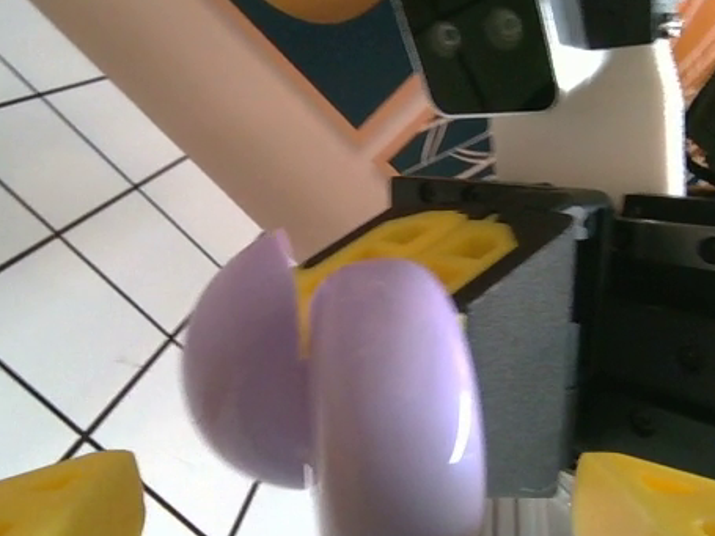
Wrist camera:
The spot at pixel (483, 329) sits 11.0 cm from the camera.
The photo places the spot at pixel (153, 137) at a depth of 54.8 cm.
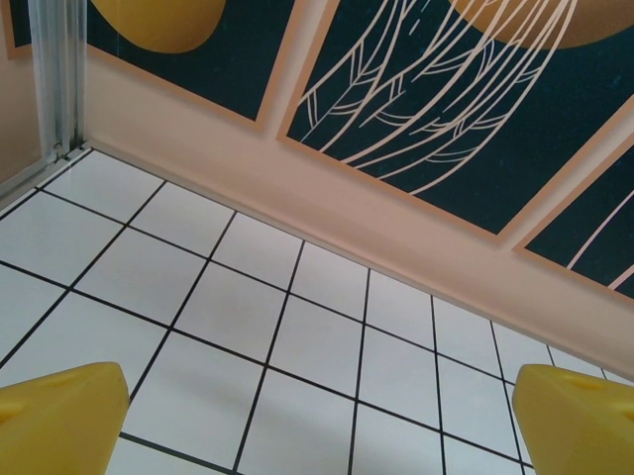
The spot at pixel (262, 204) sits 55.6 cm from the camera.
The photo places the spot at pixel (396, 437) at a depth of 38.8 cm.
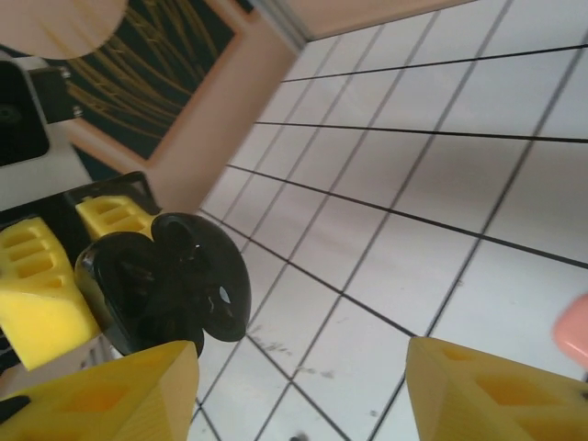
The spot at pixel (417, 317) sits 30.5 cm from the camera.
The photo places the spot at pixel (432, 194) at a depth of 35.6 cm.
